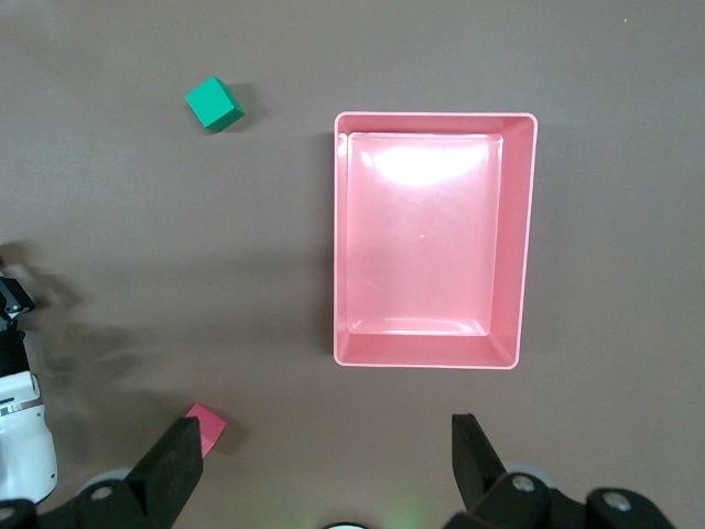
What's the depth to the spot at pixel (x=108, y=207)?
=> 648 mm
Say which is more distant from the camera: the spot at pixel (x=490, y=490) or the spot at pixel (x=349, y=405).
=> the spot at pixel (x=349, y=405)
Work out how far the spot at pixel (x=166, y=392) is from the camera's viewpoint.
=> 704 mm
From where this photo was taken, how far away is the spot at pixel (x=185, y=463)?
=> 136 mm
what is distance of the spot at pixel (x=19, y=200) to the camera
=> 651 mm
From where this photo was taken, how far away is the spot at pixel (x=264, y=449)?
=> 715 mm
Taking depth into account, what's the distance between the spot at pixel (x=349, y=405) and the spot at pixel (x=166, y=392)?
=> 304 mm
